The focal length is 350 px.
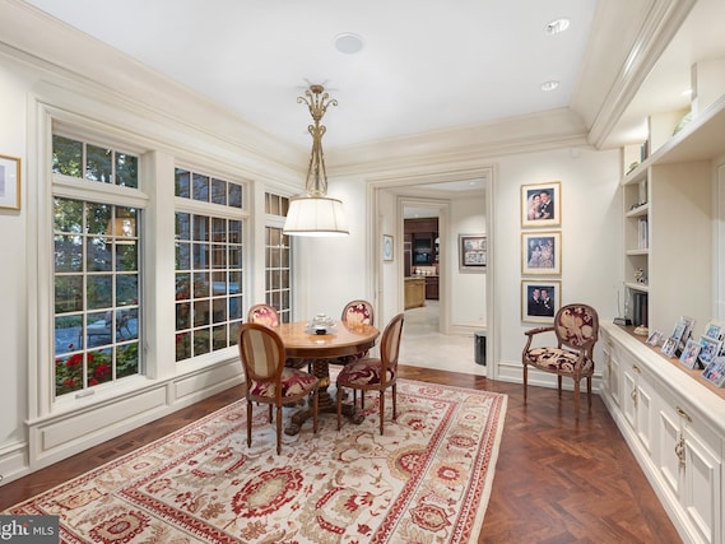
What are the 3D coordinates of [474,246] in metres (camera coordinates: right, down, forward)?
(2.25, -0.51, 6.87)

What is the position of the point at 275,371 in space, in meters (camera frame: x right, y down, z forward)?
(-0.62, 0.72, 2.58)

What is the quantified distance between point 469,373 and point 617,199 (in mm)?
2582

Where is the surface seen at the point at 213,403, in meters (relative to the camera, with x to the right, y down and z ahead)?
(-1.49, 1.32, 3.60)

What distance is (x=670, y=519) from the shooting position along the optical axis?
179 cm

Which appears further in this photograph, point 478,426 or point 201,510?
point 478,426

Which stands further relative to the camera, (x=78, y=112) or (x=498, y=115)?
(x=498, y=115)

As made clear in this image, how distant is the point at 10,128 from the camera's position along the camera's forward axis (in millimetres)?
2366

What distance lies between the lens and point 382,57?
9.12 feet

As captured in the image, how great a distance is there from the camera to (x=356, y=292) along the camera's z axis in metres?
5.03

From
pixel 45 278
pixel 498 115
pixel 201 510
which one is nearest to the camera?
pixel 201 510

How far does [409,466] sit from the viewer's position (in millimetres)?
2345

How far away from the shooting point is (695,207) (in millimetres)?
2464

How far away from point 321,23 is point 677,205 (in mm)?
2889

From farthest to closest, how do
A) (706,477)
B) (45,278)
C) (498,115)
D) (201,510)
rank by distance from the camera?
(498,115) > (45,278) > (201,510) > (706,477)

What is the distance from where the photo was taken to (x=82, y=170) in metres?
2.85

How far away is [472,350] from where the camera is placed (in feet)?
18.3

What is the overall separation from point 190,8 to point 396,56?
1.45 meters

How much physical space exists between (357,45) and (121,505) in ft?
11.0

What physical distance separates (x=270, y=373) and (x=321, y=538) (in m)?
1.13

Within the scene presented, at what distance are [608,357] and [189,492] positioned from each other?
3.60m

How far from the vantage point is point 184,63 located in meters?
2.90

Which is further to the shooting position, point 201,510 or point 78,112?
point 78,112
